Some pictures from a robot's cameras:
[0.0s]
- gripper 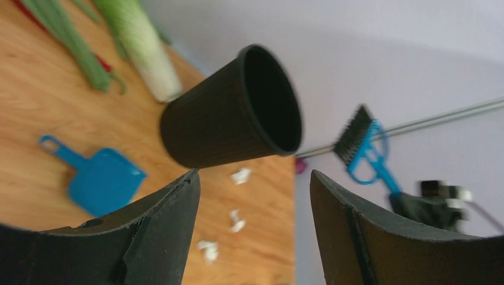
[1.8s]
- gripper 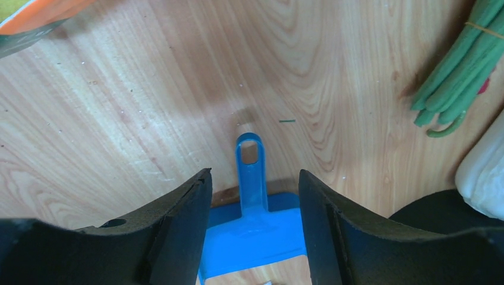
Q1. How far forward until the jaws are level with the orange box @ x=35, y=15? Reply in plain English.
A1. The orange box @ x=35, y=15 is 0.6 cm ahead.

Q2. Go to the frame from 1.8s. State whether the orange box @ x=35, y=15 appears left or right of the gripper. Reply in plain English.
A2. Left, that's it.

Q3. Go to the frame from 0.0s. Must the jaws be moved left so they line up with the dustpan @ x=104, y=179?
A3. yes

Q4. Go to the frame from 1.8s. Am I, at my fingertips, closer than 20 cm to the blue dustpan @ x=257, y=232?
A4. yes

